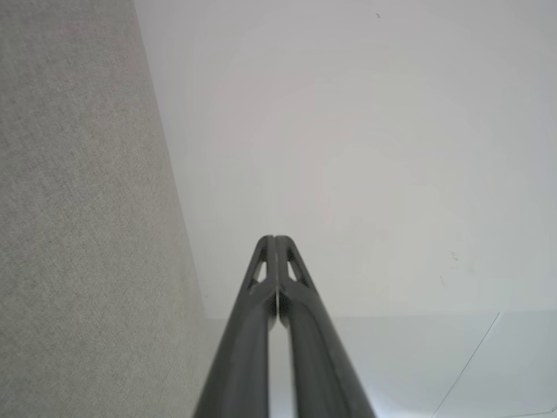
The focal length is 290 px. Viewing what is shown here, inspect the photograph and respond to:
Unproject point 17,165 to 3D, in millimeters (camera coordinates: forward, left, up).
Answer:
(159, 151, 25)

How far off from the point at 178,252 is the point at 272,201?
0.959ft

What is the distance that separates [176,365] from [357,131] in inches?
20.11

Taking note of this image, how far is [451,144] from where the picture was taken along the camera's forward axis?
22.95 inches

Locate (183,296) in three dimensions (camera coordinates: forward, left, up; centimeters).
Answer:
(44.1, 14.4, -13.3)

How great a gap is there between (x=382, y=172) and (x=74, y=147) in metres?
0.562

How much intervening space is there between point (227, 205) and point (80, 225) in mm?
471

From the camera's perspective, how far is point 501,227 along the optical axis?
0.669 m

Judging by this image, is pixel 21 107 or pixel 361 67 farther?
pixel 361 67

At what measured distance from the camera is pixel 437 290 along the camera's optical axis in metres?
0.773

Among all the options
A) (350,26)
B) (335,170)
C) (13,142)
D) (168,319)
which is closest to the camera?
(13,142)

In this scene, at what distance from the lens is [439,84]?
1.711ft

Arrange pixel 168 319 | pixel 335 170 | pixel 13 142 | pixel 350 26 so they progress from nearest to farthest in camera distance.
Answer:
pixel 13 142
pixel 168 319
pixel 350 26
pixel 335 170

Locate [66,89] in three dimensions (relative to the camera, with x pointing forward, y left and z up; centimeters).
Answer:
(19.8, 15.2, 8.6)

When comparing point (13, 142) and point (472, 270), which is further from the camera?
point (472, 270)

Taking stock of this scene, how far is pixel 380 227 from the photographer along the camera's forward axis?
2.304 ft

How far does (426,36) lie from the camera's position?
1.577 feet

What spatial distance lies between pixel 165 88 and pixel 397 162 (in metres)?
0.492

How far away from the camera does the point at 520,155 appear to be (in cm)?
57.5

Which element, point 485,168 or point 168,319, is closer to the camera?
point 168,319

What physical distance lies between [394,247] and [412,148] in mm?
257

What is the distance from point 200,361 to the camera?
0.528 meters

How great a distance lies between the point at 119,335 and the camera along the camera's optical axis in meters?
0.257
